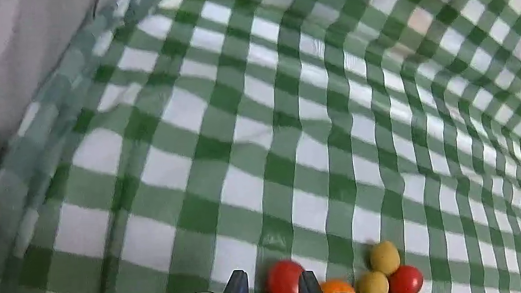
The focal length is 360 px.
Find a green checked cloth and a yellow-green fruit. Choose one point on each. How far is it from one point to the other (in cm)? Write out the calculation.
Green checked cloth: at (332, 64), depth ≈ 41.8 cm
Yellow-green fruit: at (383, 257), depth ≈ 29.1 cm
Gap in the image plane ≈ 21.4 cm
Depth gap = 41.8 - 29.1 = 12.7 cm
Distance = √(gap in the image plane² + depth gap²) = √(21.4² + 12.7²) = 24.9 cm
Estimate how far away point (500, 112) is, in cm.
52.3
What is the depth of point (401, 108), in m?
0.425
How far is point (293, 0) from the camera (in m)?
0.389
